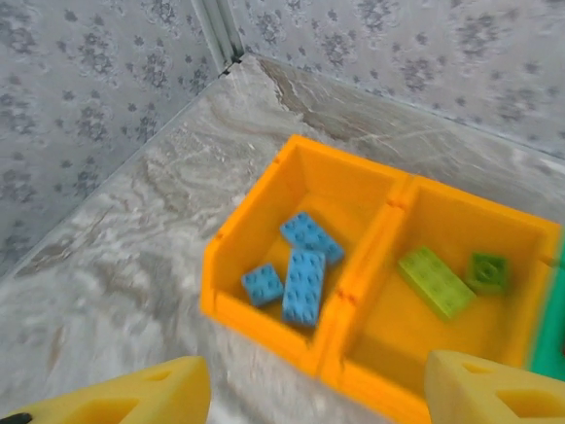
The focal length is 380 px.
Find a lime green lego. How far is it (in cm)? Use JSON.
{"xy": [422, 268], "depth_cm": 33.7}
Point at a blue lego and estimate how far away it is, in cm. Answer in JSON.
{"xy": [303, 232], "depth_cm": 37.2}
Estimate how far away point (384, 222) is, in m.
0.30
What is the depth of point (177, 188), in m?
0.45
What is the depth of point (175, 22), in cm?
52.4
